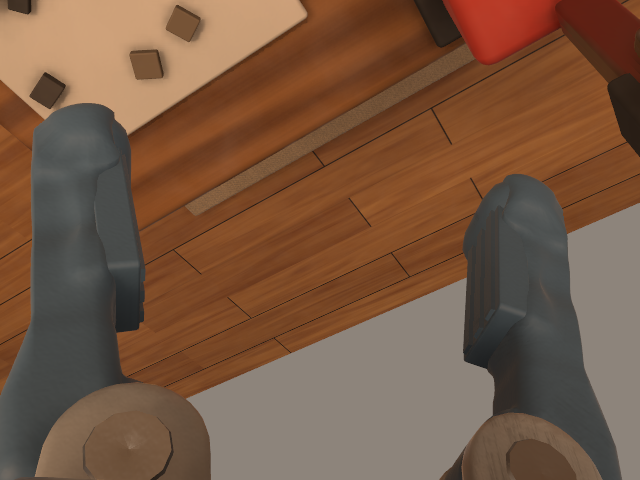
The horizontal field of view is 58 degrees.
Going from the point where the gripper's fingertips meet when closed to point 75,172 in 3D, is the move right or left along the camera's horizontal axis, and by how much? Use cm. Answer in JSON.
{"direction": "left", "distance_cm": 3.9}

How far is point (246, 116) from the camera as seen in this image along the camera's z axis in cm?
55.0

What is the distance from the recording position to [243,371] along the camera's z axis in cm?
214.5

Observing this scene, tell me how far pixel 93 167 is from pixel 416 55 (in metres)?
0.465

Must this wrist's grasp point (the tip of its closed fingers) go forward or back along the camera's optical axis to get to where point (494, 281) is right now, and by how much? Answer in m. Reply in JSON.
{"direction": "back", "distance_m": 0.021}

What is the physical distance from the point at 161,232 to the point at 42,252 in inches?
64.54

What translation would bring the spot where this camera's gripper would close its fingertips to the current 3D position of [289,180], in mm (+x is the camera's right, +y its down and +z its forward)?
(-81, -150, 1441)

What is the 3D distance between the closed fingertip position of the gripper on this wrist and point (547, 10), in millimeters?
324

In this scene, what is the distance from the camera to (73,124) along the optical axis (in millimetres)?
98

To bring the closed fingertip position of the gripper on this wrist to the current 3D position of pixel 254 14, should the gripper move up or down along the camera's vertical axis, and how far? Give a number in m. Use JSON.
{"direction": "up", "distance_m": 0.176}

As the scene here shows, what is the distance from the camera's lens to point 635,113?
0.275 meters

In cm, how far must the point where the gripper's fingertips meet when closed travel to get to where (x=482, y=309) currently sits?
4.4

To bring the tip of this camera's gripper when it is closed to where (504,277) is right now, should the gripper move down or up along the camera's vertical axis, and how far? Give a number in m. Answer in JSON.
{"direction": "down", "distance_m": 0.019}

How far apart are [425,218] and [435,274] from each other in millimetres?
246

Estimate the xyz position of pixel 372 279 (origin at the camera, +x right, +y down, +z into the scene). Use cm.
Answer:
(16.9, 12.7, 184.3)

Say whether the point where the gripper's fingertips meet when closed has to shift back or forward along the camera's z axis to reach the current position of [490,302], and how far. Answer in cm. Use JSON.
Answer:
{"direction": "back", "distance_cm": 2.5}

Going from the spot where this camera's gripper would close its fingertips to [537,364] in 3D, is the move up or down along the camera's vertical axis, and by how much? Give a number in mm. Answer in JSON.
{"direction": "down", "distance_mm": 32}

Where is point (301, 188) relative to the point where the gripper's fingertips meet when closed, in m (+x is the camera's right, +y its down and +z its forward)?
(-0.049, -0.130, 1.462)

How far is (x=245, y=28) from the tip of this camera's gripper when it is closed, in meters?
0.404

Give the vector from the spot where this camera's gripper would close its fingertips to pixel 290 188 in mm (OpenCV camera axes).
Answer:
(-80, -130, 1460)
